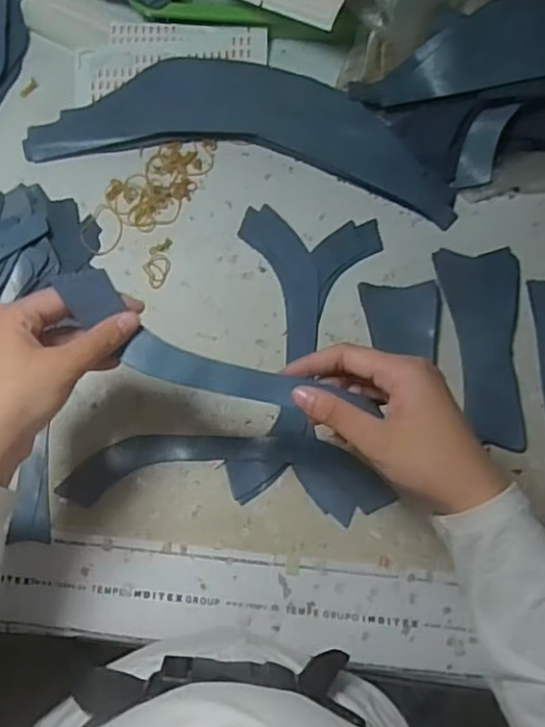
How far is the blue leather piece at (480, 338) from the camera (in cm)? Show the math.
Opposite edges: (480, 254), (488, 445)
Real span ≈ 15.3 cm
Span in pixels = √((488 − 480)² + (445 − 254)²) = 191 px
Focal length ≈ 630 px
Distance = focal length × real span / span in pixels = 630 × 15.3 / 191 = 50.5 cm
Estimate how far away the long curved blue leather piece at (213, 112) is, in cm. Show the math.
Opposite edges: (29, 128), (455, 198)
Real span ≈ 38.6 cm
Span in pixels = √((455 − 29)² + (198 − 128)²) = 432 px
Distance = focal length × real span / span in pixels = 630 × 38.6 / 432 = 56.3 cm
